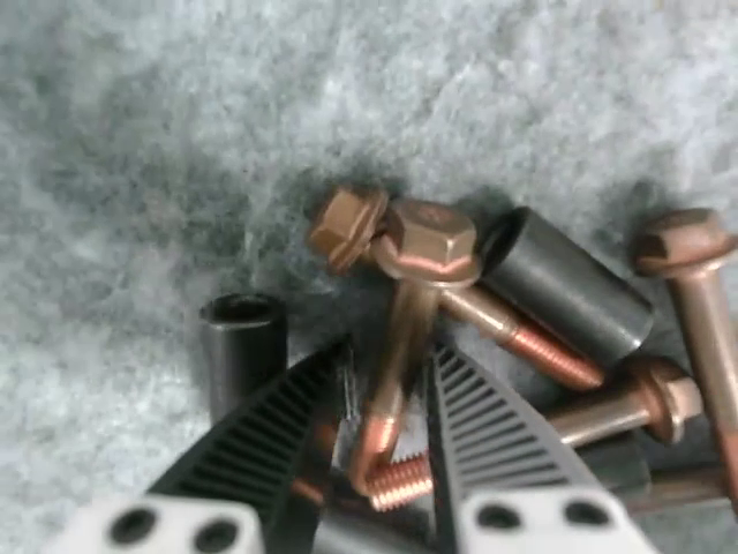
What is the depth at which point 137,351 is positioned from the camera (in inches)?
4.63

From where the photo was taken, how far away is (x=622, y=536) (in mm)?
69

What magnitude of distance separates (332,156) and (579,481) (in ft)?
0.238

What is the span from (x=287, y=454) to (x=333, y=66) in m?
0.072

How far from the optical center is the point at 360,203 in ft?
0.327

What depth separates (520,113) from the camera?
102mm

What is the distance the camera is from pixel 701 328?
10.5 cm

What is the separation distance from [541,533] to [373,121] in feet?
0.250

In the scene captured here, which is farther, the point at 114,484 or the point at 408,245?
the point at 114,484

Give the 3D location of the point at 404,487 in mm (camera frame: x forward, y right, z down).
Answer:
(117, 8, 47)

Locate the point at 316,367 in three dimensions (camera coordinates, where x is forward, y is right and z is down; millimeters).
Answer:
(113, -11, 19)

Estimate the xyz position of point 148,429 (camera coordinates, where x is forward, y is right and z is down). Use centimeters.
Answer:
(12.4, -5.2, 3.6)

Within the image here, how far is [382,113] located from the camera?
102 mm

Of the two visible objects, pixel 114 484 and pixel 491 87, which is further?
pixel 114 484

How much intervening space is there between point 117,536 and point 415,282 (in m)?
0.063

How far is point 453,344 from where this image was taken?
0.391 ft

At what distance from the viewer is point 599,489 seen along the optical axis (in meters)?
0.076

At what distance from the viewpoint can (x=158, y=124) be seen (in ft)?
0.337

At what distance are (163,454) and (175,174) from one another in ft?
0.221
